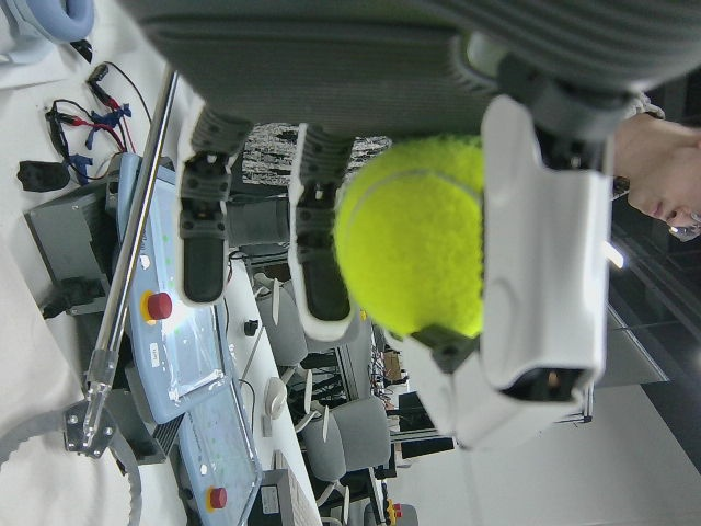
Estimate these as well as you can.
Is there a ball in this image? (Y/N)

Y

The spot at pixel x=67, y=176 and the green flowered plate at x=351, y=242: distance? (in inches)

not found

